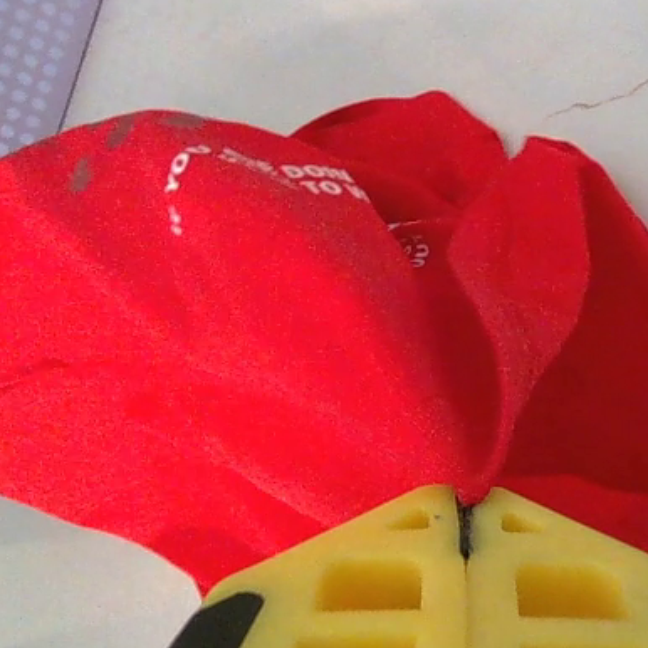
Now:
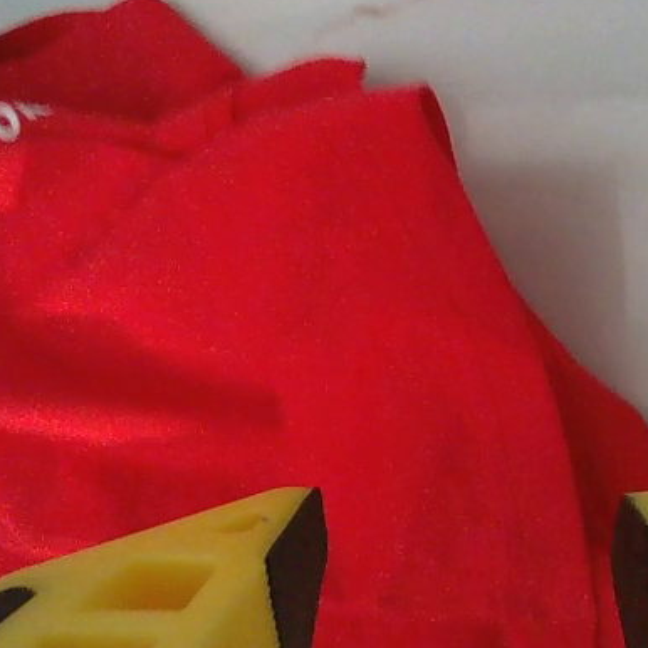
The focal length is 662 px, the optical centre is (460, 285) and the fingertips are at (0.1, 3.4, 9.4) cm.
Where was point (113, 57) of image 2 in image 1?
[413, 128]
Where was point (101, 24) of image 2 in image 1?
[407, 107]
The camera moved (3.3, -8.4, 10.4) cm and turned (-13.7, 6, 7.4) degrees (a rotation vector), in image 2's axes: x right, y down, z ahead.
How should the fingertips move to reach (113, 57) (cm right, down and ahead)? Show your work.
Match in image 1: (413, 128)
Lens distortion: small
With the camera's turn undone = (413, 128) rotated by (13.7, -6, -7.4) degrees = (302, -43)
Parallax in x = 302 - 113 = 189 px
Pixels from centre = 302 - 460 = -158 px
Depth = (focal length × move right - pixels from centre × move ahead) / parallax = (662 × 3.3 - (-158) × 10.4) / 189 = (2184.6 - (-1643.2)) / 189 = 3827.8 / 189 = 20.3 cm
Right of the camera = (x - centre x) × depth / focal length = (113 - 460) × 20.3 / 662 = -10.6 cm
Down from the camera = (y - centre y) × depth / focal length = (57 - 285) × 20.3 / 662 = -7.0 cm
Offset = (right, down, depth) - fingertips = (-10.6, -7.0, 20.3) - (0.1, 3.4, 9.4) = (-10.7, -10.4, 10.9) cm
Between the fingers? no
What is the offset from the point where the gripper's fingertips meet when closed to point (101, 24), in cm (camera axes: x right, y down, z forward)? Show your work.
Match in image 1: (407, 107)
Lens distortion: small
With the camera's turn undone = (407, 107) rotated by (13.7, -6, -7.4) degrees = (291, -68)
Parallax in x = 291 - 101 = 190 px
Pixels from centre = 291 - 460 = -169 px
Depth = (focal length × move right - pixels from centre × move ahead) / parallax = (662 × 3.3 - (-169) × 10.4) / 190 = (2184.6 - (-1757.6)) / 190 = 3942.2 / 190 = 20.7 cm
Right of the camera ≈ -11.4 cm
Down from the camera ≈ -8.3 cm
Offset = (right, down, depth) - fingertips = (-11.4, -8.3, 20.7) - (0.1, 3.4, 9.4) = (-11.5, -11.7, 11.3) cm
Between the fingers? no
